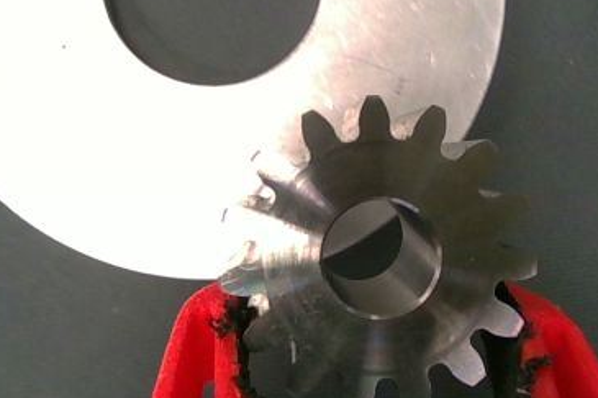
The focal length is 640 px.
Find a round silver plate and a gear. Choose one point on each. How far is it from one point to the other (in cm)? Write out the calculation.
Round silver plate: at (125, 159), depth ≈ 13.9 cm
Gear: at (369, 321), depth ≈ 7.8 cm
Difference in the image plane ≈ 5.1 cm
Depth difference = 13.9 - 7.8 = 6.1 cm
Straight-line distance = √(difference in the image plane² + depth difference²) = √(5.1² + 6.1²) = 8.0 cm
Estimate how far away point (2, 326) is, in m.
0.142
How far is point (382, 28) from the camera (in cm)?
14.5
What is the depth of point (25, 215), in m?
0.137
